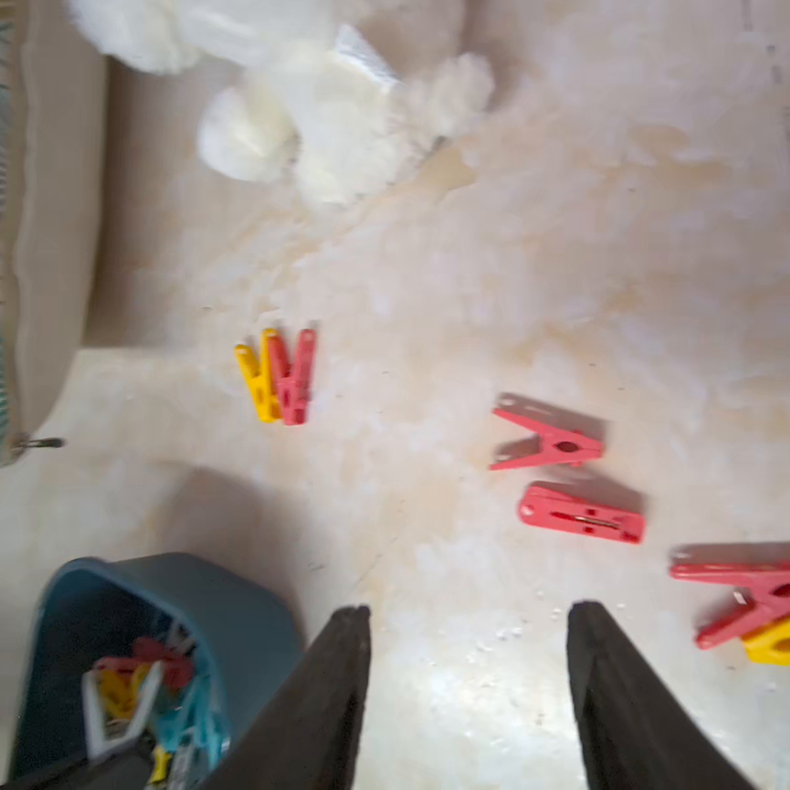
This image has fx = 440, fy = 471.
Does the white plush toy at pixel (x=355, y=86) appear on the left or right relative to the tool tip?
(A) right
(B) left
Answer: B
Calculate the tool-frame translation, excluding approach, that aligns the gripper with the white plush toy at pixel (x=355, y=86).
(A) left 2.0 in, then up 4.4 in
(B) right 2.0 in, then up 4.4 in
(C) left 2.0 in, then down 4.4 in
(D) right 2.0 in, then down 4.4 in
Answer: A
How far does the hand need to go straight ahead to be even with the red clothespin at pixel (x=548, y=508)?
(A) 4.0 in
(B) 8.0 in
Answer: A
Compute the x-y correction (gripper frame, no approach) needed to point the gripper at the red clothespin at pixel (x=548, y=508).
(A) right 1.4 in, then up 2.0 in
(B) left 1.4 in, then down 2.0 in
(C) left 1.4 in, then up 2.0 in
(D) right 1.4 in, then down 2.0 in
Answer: D
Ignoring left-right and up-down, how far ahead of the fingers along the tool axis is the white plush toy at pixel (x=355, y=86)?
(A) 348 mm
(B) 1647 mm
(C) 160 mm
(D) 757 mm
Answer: C
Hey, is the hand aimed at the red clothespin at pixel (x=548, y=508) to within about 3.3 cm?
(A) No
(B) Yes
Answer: A
